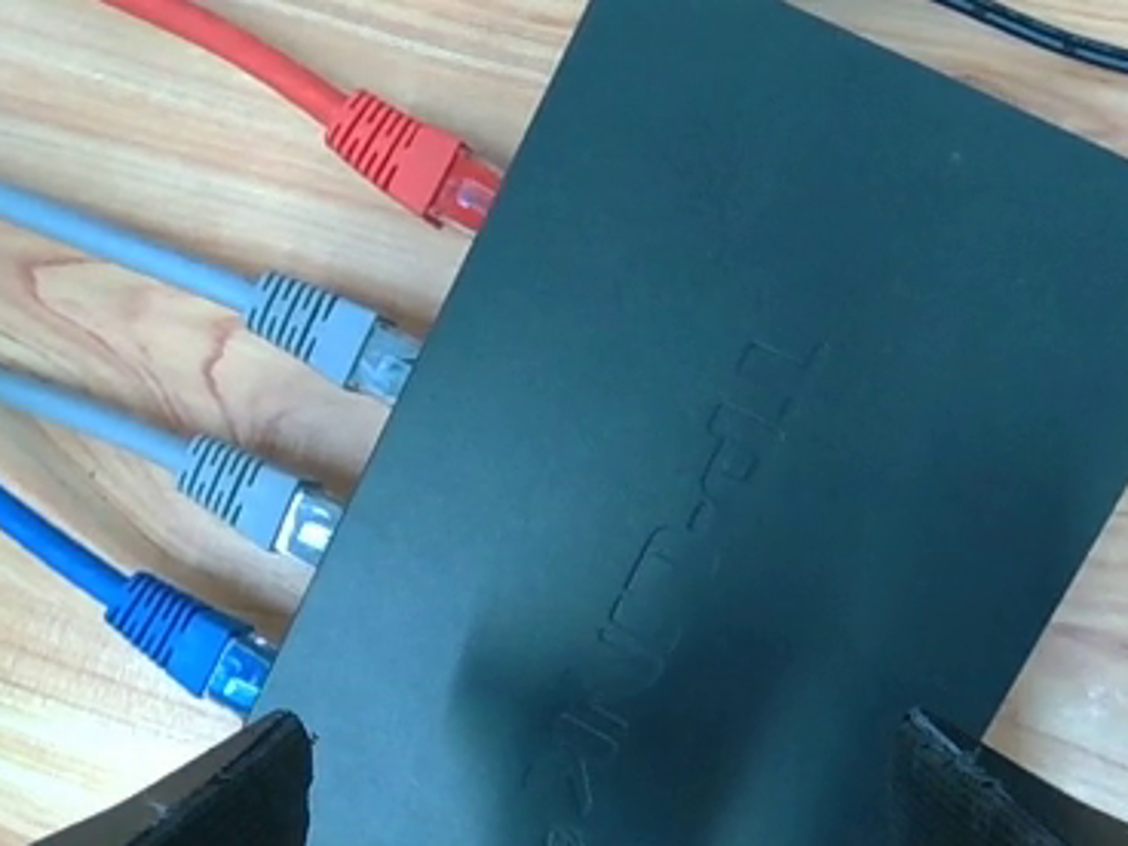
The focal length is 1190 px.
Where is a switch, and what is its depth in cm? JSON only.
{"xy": [743, 541], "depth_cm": 16.9}
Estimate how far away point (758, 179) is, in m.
0.165
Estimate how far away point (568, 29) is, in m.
0.195
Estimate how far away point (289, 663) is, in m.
0.183
